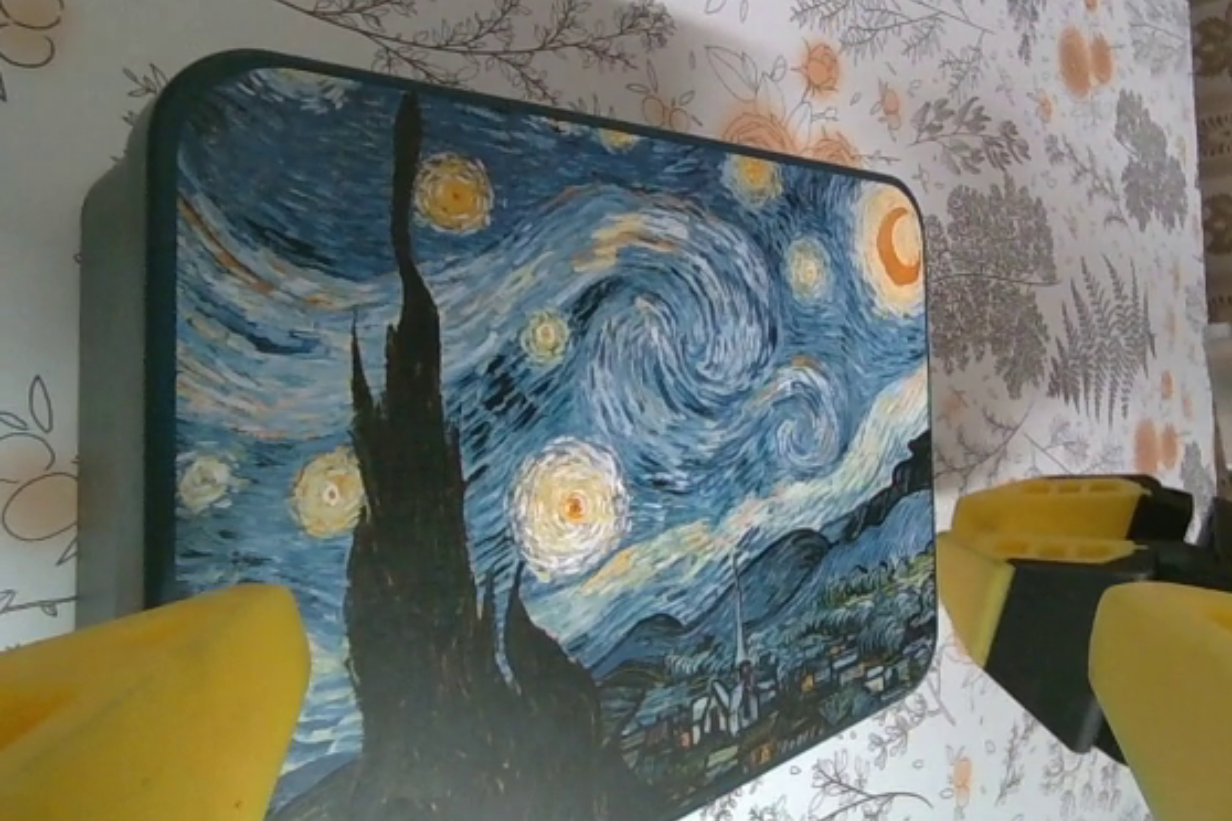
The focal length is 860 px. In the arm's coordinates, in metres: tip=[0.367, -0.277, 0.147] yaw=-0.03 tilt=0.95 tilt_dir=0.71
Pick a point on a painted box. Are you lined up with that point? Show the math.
Painted box: pixel (553, 391)
Going straight down, the gripper lands at: (474, 561)
Error right in the image ≈ 0.013 m
Error up in the image ≈ 0.025 m
Image right, in the arm's axes = (cos(yaw), sin(yaw)) = (cos(-0.03), sin(-0.03)) = (1.000, -0.030)
Image up, in the arm's axes = (-sin(yaw), cos(yaw)) = (0.030, 1.000)
Move = error right · image right + error up · image up = 0.013 · (1.000, -0.030) + 0.025 · (0.030, 1.000) = (0.014, 0.025) m
New position = tip + move = (0.367, -0.277) + (0.014, 0.025) = (0.381, -0.252) m
Distance to move = √(0.014² + 0.025²) = 0.029 m
Lined up (within 0.02 m)? 0.029 ≥ 0.02, so no
